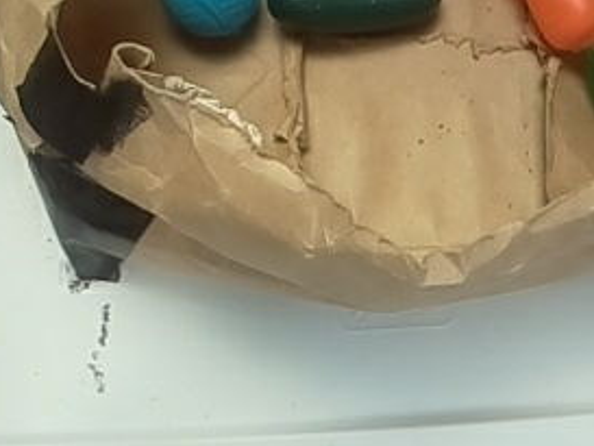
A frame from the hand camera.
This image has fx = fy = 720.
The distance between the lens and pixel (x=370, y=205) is 29 cm.
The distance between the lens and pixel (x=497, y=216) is 29 cm.
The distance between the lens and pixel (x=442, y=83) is 31 cm.
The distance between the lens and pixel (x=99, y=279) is 32 cm.
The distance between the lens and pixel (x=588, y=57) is 30 cm.
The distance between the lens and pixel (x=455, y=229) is 29 cm.
